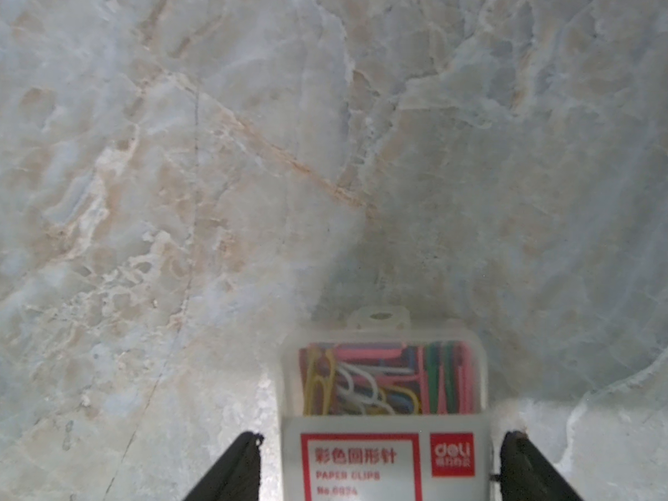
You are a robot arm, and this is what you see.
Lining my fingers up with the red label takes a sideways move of 0.02m right.
